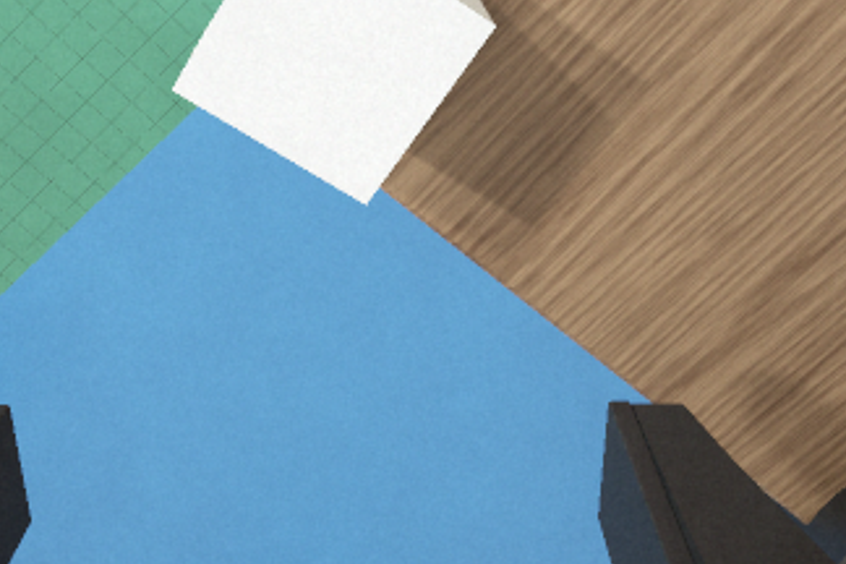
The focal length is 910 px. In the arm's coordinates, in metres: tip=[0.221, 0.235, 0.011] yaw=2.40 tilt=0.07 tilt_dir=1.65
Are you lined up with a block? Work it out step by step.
Block: pixel (335, 40)
Spot straight below the gripper: (330, 122)
Offset right in the picture: about 0.002 m
Offset up in the picture: about 0.018 m
Picture right, in the arm's axes = (cos(yaw), sin(yaw)) = (cos(2.40), sin(2.40)) = (-0.737, 0.675)
Picture up, in the arm's axes = (-sin(yaw), cos(yaw)) = (-0.675, -0.737)
Move = offset right * picture right + offset up * picture up = 0.002 * (-0.737, 0.675) + 0.018 * (-0.675, -0.737) = (-0.014, -0.012) m
Target = tip + move = (0.221, 0.235) + (-0.014, -0.012) = (0.207, 0.223) m
Length of the move = sqrt((-0.014)^2 + (-0.012)^2) = 0.018 m
Lined up (within 0.02 m)? 0.018 < 0.02, so yes
